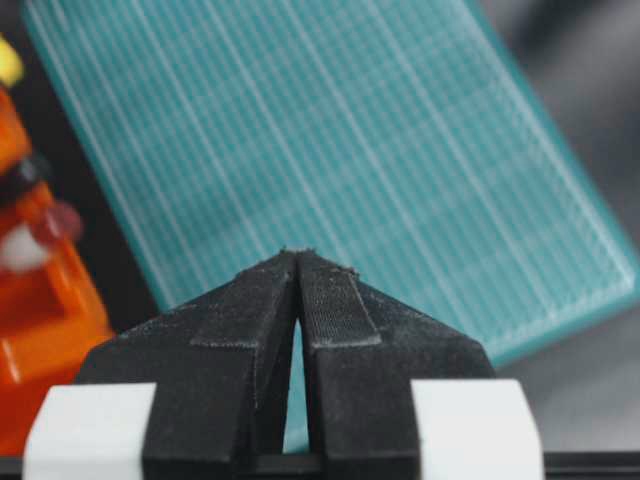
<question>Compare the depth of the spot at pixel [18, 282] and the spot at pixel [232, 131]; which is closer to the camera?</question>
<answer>That's the spot at pixel [18, 282].</answer>
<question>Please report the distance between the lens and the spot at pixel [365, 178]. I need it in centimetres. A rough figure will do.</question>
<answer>Estimated at 43 cm.</answer>
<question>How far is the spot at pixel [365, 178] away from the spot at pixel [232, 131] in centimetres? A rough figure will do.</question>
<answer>Somewhere around 10 cm.</answer>
